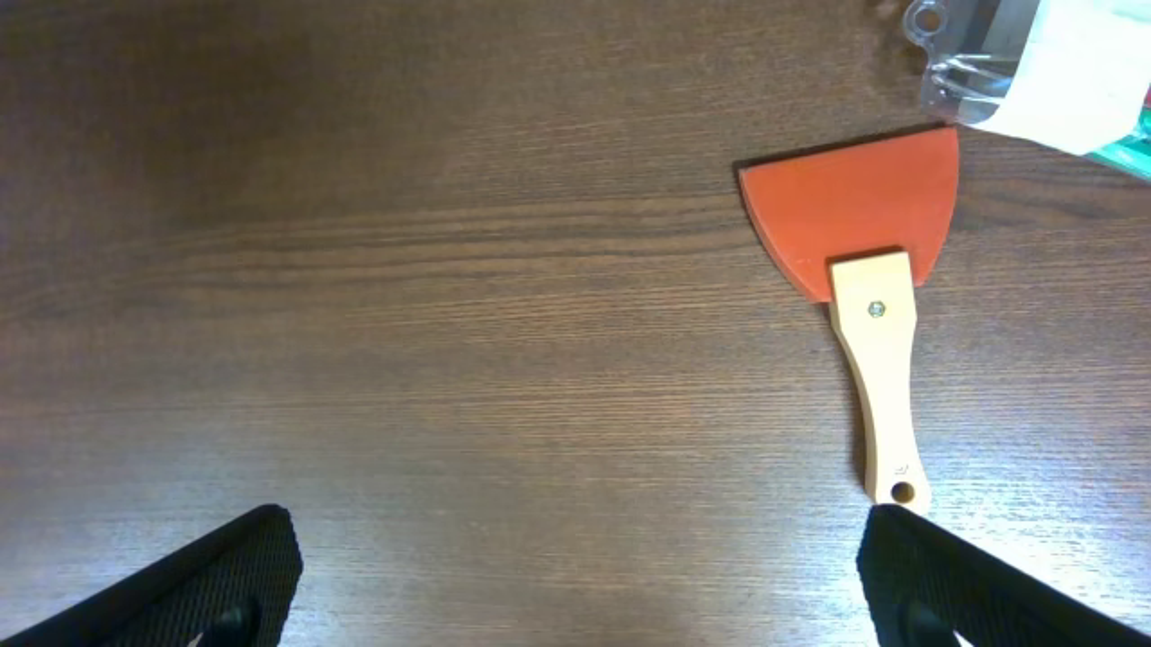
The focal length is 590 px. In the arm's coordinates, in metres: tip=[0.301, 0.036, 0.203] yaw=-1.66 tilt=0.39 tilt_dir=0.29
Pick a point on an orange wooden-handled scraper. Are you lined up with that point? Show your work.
Orange wooden-handled scraper: at (869, 270)
Where the gripper would land: (633, 360)
Error right in the image ≈ 0.109 m
Error up in the image ≈ 0.047 m
Image right, in the arm's axes = (cos(yaw), sin(yaw)) = (cos(-1.66), sin(-1.66)) = (-0.089, -0.996)
Image up, in the arm's axes = (-sin(yaw), cos(yaw)) = (0.996, -0.089)
Move = error right * image right + error up * image up = 0.109 * (-0.089, -0.996) + 0.047 * (0.996, -0.089) = (0.037, -0.113) m
Goal = tip + move = (0.301, 0.036) + (0.037, -0.113) = (0.338, -0.077) m
Distance to move = sqrt(0.037^2 + (-0.113)^2) = 0.119 m
Lined up (within 0.02 m)? 0.119 >= 0.02, so no
